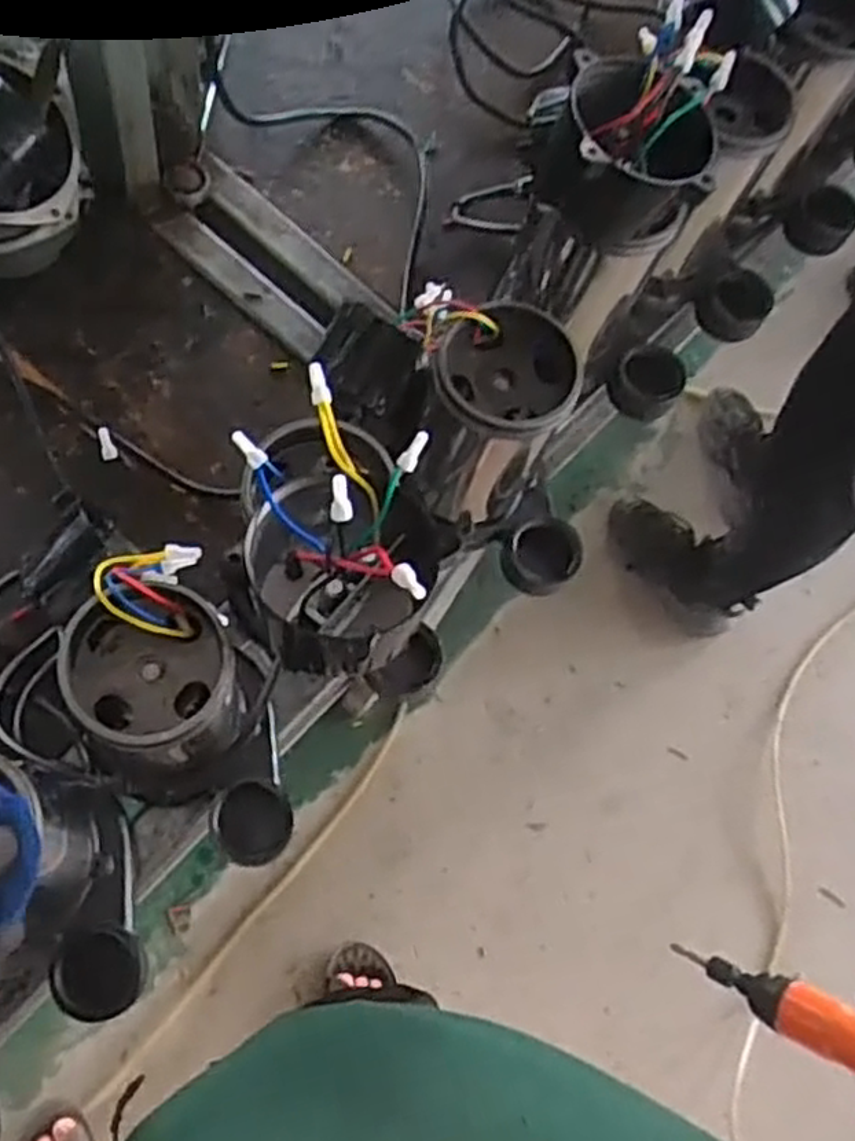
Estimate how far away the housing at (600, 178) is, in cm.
59.2
